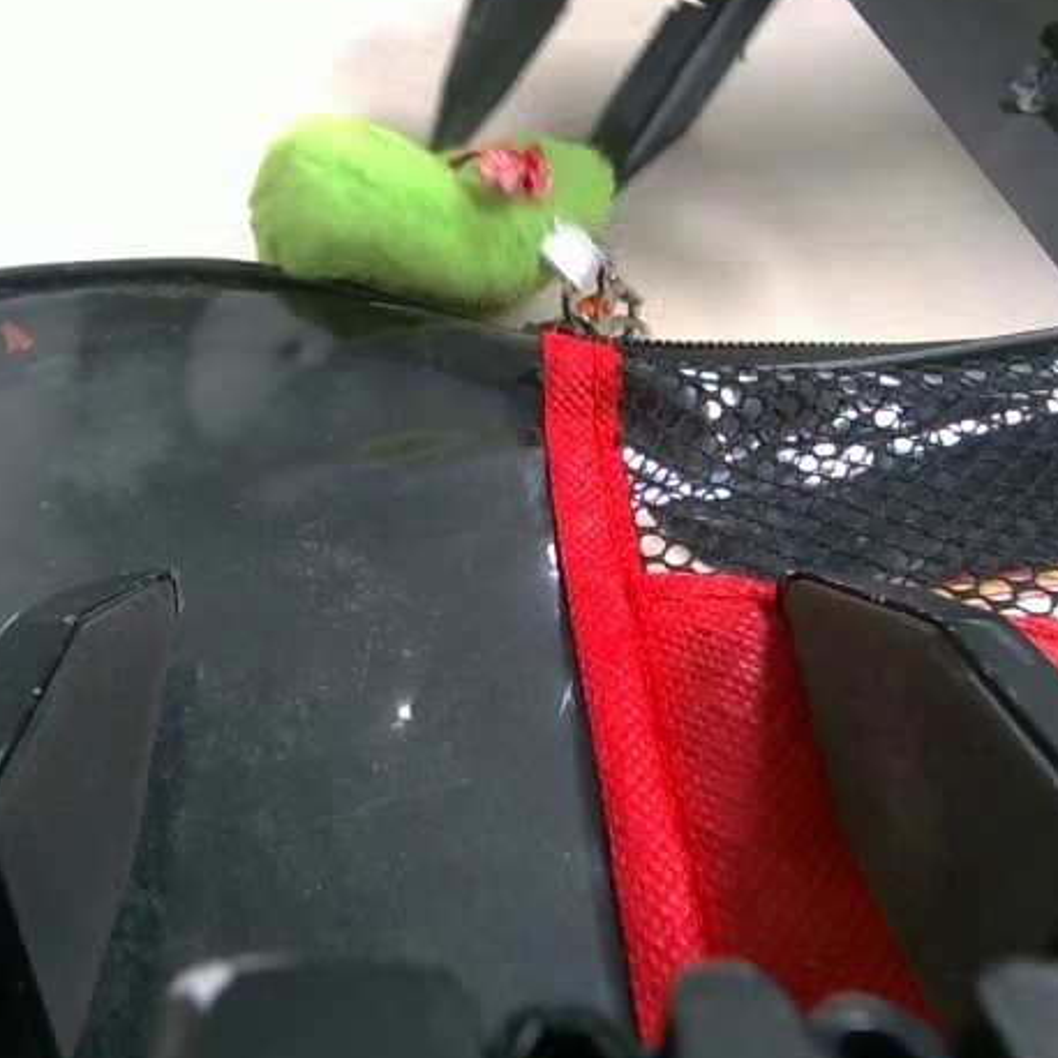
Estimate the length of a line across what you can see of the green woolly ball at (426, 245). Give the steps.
Physical size ≈ 2.3 cm
Edge pixels: (421, 298), (435, 155)
Size in the image = √((435 - 421)² + (298 - 155)²) = 144 px
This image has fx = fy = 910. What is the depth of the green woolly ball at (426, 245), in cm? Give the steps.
Depth = focal length · physical size / size in the image = 910 · 2.3 / 144 = 14.5 cm
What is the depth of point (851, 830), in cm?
8.7
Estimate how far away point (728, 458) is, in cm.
12.5
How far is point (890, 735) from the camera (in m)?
0.081
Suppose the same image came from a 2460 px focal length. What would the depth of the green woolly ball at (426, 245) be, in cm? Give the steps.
Depth = focal length · physical size / size in the image = 2460 · 2.3 / 144 = 39.3 cm
